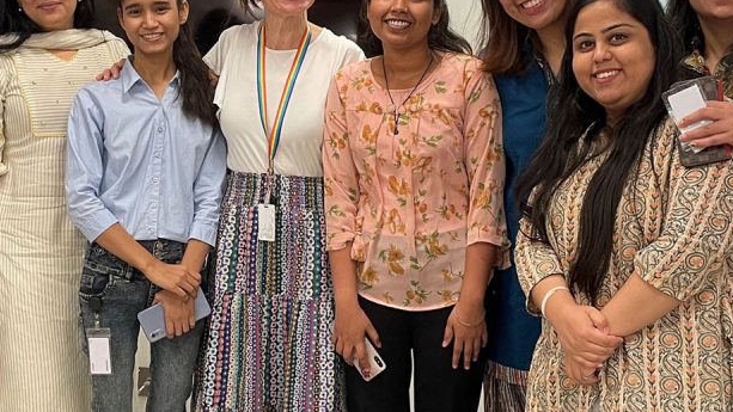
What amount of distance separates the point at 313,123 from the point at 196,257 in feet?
1.47

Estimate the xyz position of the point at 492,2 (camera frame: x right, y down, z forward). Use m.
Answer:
(0.28, -0.45, 2.22)

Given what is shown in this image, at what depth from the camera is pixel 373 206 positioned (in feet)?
7.49

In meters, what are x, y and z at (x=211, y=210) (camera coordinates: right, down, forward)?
(-0.39, 0.01, 2.47)

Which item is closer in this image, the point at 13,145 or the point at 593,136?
the point at 593,136

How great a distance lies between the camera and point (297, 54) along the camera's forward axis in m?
2.45

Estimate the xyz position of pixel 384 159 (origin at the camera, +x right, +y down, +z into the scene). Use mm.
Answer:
(40, -106, 2240)

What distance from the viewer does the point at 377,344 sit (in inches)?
90.8

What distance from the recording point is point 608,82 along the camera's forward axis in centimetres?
176

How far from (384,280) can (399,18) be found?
0.60 m

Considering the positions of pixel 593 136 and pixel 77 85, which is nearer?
pixel 593 136

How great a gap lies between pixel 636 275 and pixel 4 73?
1.67 meters

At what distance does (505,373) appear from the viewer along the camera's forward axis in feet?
7.47

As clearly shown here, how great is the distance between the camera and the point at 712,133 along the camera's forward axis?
1.64 meters

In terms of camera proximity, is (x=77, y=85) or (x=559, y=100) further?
(x=77, y=85)

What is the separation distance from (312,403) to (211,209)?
0.55m

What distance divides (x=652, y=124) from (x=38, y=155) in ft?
5.14

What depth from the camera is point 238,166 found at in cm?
245

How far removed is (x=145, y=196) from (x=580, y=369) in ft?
3.93

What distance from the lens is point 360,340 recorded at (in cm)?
230

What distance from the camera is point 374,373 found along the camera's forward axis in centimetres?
231
